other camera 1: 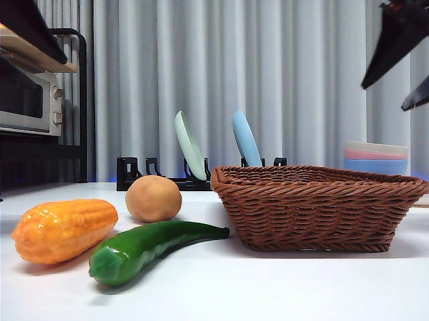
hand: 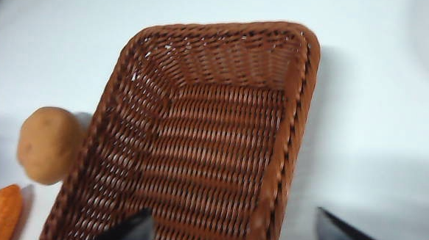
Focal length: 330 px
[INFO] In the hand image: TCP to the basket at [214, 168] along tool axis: 0.18m
